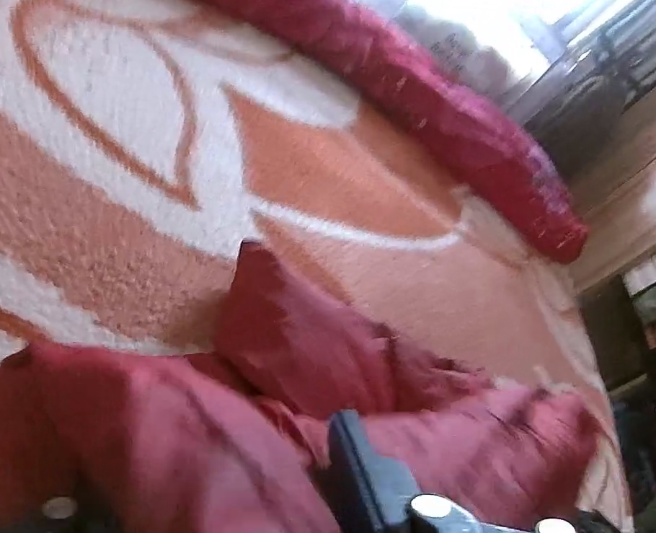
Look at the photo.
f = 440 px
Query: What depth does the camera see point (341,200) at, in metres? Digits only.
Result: 0.492
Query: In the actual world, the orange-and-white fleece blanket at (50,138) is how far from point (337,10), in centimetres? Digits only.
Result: 58.0
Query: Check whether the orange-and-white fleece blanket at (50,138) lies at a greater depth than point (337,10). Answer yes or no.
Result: no
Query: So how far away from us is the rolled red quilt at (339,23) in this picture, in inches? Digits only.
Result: 26.9
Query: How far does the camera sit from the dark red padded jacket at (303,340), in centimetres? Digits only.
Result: 25.8
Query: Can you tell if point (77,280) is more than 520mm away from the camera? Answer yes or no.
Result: no
